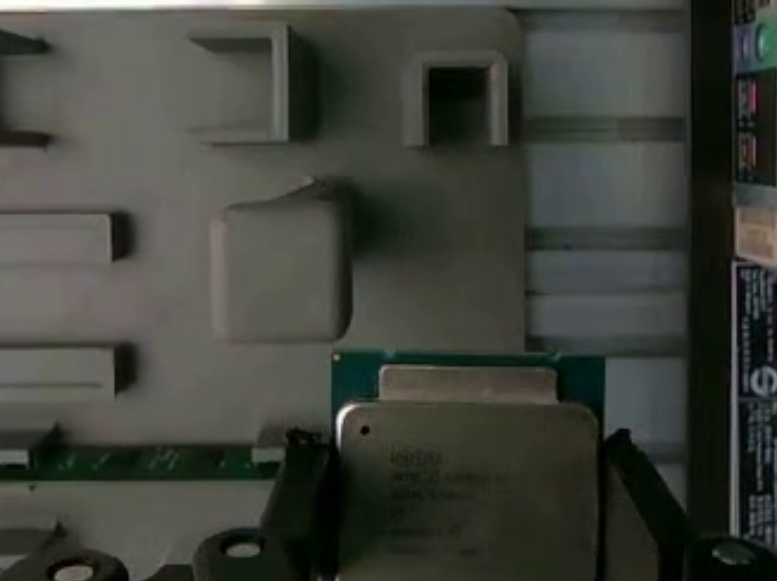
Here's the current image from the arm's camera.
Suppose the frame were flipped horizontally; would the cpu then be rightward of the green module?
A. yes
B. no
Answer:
B.
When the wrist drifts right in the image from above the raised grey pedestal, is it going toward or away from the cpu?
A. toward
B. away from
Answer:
A.
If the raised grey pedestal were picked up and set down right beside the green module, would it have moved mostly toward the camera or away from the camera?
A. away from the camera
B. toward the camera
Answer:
A.
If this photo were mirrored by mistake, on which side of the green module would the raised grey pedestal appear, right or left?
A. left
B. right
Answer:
A.
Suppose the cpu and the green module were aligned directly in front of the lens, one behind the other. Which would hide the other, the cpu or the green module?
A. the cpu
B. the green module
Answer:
A.
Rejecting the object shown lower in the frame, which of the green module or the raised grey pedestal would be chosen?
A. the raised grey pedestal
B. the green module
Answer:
A.
